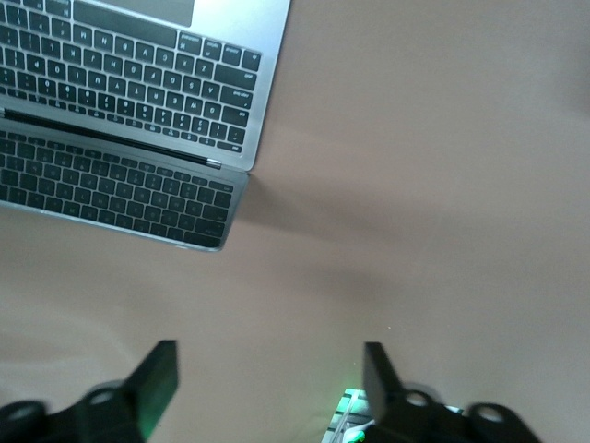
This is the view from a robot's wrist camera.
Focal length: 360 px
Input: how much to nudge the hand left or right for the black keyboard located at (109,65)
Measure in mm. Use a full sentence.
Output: The sideways correction needed to align the end effector with the black keyboard located at (109,65) is 169 millimetres to the left.
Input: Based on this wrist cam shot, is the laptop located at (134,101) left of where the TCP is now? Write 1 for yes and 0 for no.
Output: 1
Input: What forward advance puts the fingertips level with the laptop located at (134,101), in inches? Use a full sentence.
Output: The axial distance from the jaws to the laptop located at (134,101) is 8.4 inches.
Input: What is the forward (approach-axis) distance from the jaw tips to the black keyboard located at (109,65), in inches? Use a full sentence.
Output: The axial distance from the jaws to the black keyboard located at (109,65) is 8.0 inches.
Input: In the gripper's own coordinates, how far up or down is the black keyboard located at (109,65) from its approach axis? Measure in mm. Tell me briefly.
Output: Move 190 millimetres up.
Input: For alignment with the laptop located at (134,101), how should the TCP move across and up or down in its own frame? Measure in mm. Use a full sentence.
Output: Move the gripper 151 millimetres to the left and 159 millimetres up.
